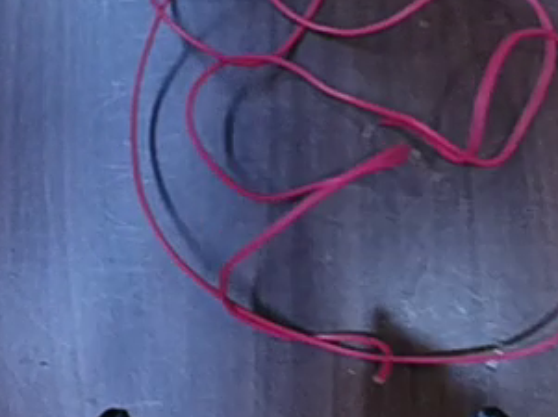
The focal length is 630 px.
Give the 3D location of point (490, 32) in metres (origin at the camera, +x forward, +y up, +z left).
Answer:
(0.188, 0.055, -0.068)

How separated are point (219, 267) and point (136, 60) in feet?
0.240

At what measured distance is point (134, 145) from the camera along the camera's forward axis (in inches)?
7.77

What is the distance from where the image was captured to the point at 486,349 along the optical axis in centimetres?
18.1

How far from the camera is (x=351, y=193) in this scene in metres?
0.189

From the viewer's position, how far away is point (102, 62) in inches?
7.94

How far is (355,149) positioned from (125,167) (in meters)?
0.073

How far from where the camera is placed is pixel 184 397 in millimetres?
189

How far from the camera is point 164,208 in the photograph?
19.5cm

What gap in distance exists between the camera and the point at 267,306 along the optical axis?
0.189 meters

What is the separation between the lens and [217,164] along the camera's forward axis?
0.194 meters

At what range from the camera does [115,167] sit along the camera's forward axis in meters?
0.198

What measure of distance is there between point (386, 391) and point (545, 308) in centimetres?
5.4

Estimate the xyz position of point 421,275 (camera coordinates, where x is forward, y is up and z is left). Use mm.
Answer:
(185, -20, -42)

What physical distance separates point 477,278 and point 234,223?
0.247 ft

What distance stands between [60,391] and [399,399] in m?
0.107

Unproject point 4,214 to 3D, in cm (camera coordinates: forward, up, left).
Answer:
(20.1, -0.4, 9.3)

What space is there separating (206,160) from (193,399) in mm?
75
